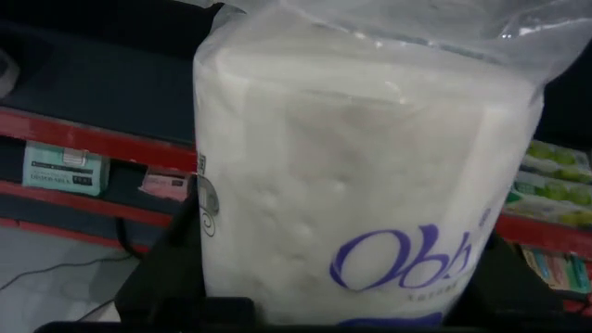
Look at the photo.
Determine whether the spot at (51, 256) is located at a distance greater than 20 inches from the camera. yep
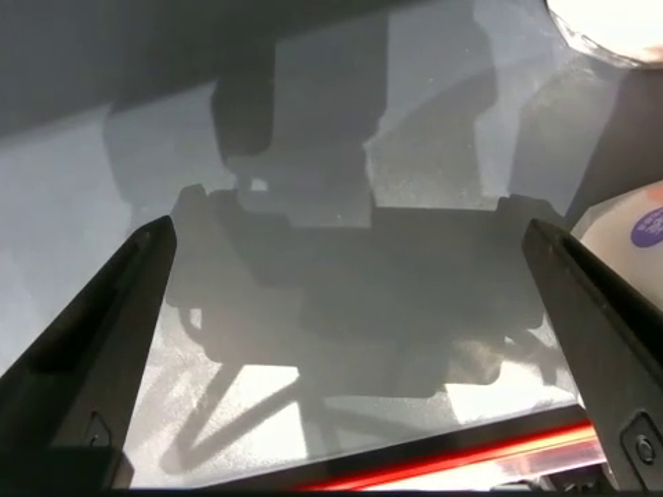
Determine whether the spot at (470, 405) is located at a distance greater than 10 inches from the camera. nope
